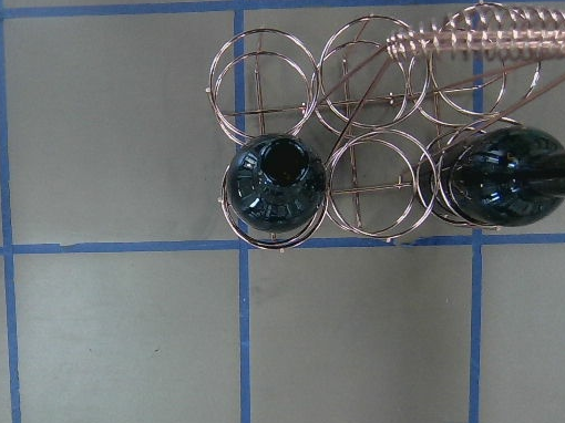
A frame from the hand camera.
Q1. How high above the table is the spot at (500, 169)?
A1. 0.171m

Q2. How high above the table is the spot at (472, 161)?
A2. 0.147m

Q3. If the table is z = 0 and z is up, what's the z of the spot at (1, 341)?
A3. 0.000m

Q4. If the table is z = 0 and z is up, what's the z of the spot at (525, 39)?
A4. 0.320m

